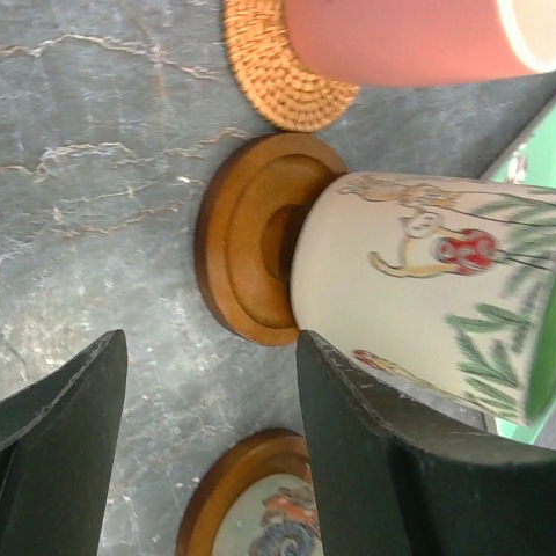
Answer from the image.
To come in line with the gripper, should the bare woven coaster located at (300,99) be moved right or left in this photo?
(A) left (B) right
(A) left

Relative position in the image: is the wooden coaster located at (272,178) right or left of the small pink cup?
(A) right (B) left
(B) left

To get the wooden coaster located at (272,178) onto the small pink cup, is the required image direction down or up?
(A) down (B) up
(B) up

